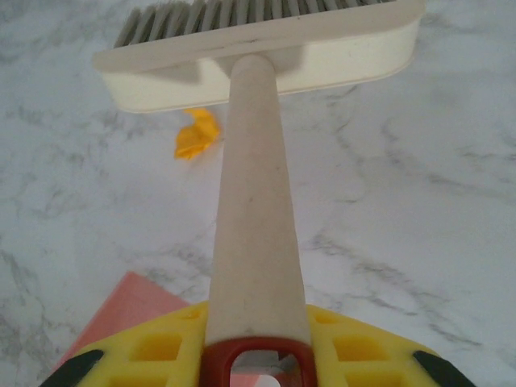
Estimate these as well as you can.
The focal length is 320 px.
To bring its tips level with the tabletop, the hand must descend 0.155 m.
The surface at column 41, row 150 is 0.000 m above the tabletop.
